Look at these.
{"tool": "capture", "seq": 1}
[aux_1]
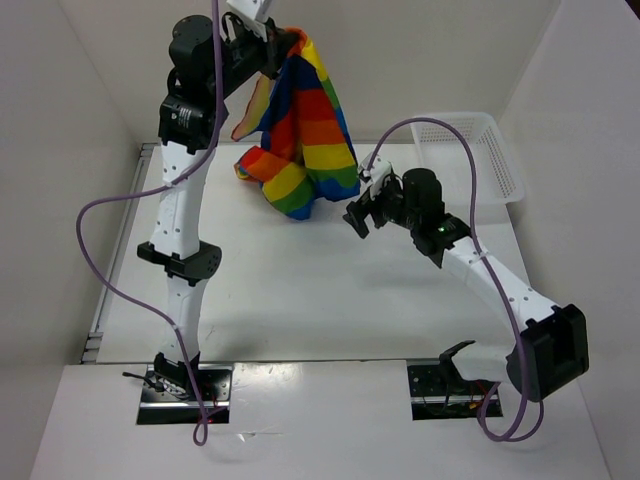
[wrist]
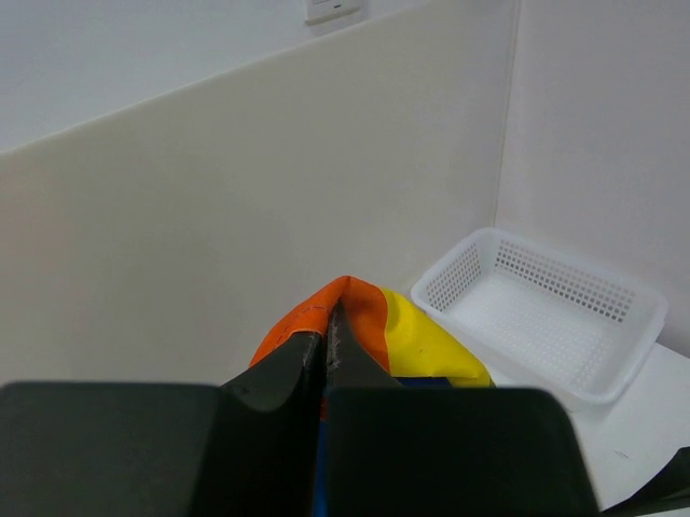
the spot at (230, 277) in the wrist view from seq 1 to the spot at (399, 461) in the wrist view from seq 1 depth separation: 45.4 centimetres
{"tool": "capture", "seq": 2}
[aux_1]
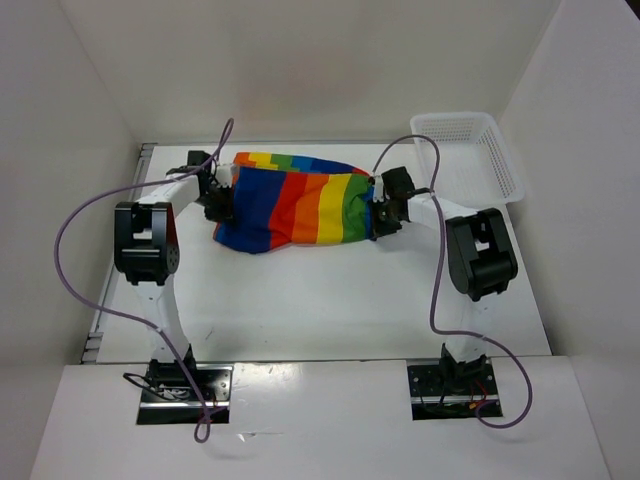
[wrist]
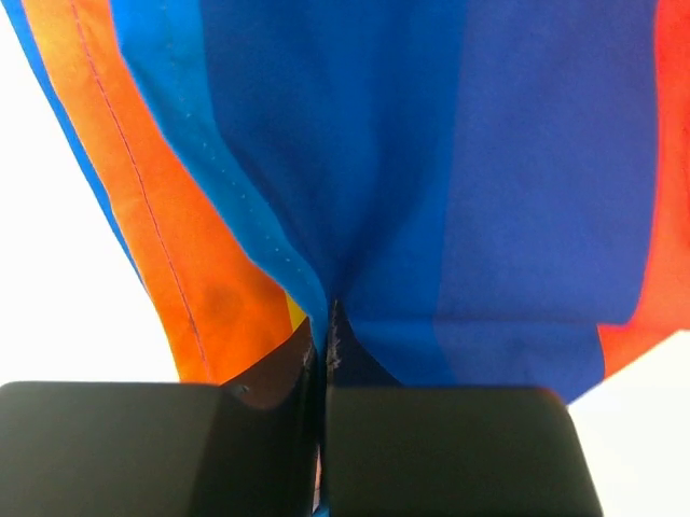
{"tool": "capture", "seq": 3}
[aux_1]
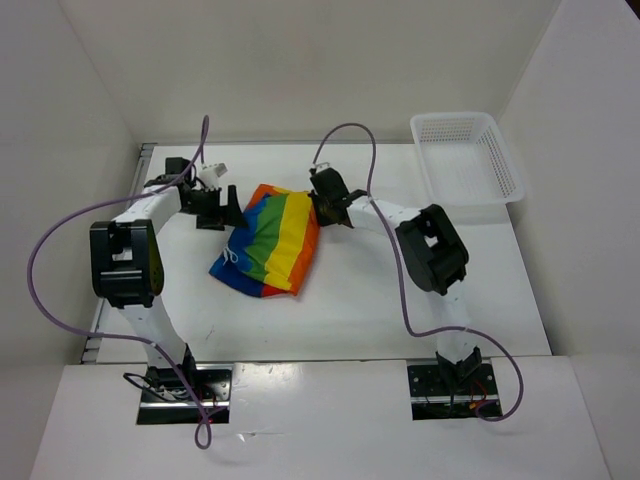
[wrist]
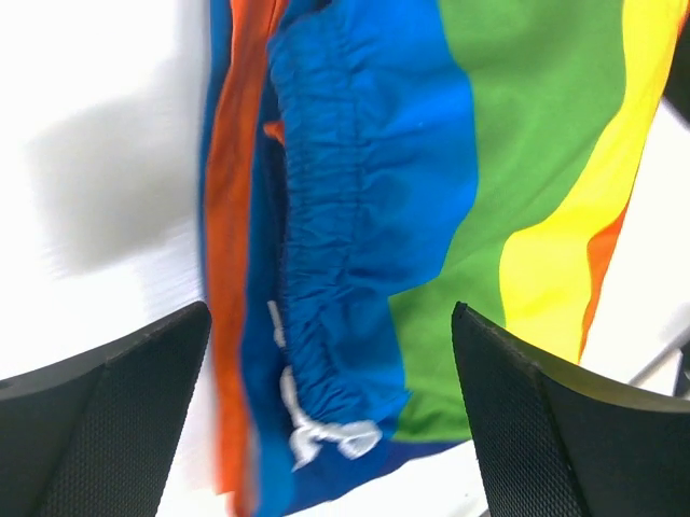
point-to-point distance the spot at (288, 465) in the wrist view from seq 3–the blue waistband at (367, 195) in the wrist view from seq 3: 13.8 centimetres
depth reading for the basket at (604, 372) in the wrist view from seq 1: 69.6 centimetres
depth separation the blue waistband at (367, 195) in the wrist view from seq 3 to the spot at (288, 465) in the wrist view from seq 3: 4.8 centimetres
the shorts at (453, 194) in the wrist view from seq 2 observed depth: 14.7 centimetres
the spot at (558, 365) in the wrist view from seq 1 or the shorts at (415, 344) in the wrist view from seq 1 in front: the shorts at (415, 344) in the wrist view from seq 1
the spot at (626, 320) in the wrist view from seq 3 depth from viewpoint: 41.5 centimetres
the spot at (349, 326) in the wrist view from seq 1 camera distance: 12.0 centimetres
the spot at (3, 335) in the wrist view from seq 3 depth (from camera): 15.4 centimetres
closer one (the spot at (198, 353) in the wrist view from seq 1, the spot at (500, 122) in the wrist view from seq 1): the spot at (198, 353) in the wrist view from seq 1
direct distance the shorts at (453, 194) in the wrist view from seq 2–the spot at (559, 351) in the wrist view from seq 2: 9.2 centimetres
